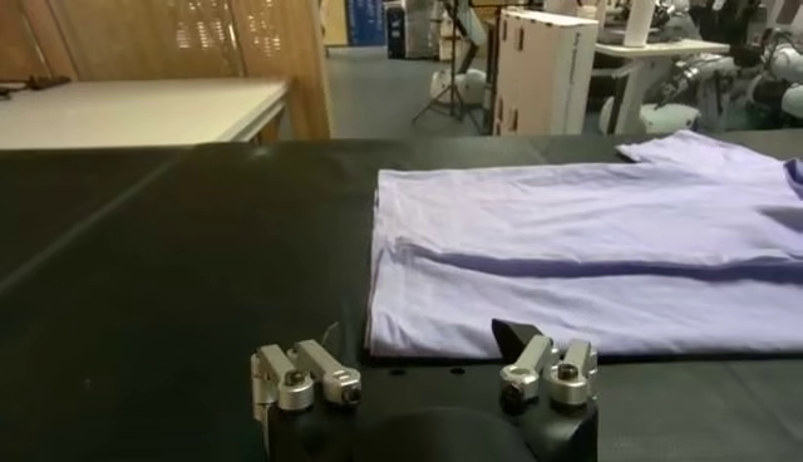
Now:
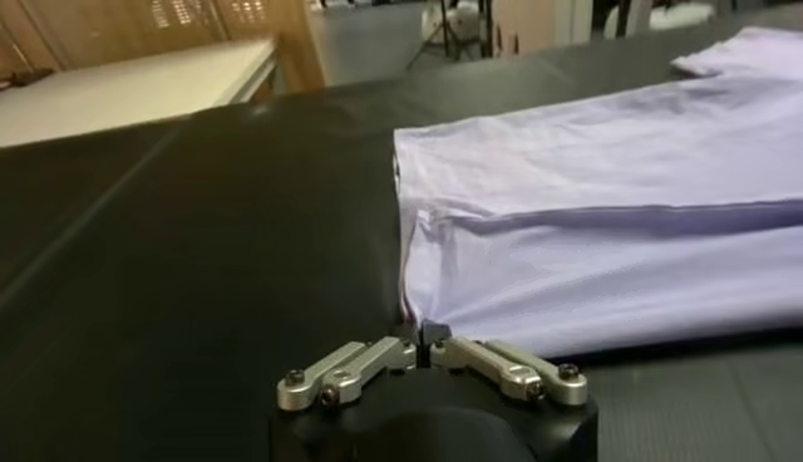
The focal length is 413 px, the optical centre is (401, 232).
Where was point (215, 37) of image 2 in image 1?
[232, 70]
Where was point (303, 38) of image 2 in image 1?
[314, 85]
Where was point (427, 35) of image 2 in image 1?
[435, 94]
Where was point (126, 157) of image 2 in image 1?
[123, 178]
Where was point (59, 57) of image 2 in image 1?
[78, 66]
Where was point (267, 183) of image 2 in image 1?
[255, 226]
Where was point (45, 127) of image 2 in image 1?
[50, 135]
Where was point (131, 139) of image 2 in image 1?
[131, 161]
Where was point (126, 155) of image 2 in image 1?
[124, 176]
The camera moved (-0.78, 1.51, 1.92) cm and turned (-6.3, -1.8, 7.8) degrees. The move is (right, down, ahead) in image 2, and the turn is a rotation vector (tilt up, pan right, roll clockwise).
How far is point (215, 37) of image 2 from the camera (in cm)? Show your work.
In image 1: (232, 70)
Lens distortion: small
With the camera's turn undone = (232, 70) rotated by (6.3, 1.8, -7.8) degrees = (215, 43)
Disparity in y = 43 - 37 = 6 px, too small to triangulate
Depth ≈ 125.5 cm
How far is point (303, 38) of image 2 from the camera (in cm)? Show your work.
In image 1: (314, 85)
Lens distortion: small
With the camera's turn undone = (314, 85) rotated by (6.3, 1.8, -7.8) degrees = (301, 46)
Disparity in y = 46 - 38 = 8 px, too small to triangulate
Depth ≈ 101.4 cm
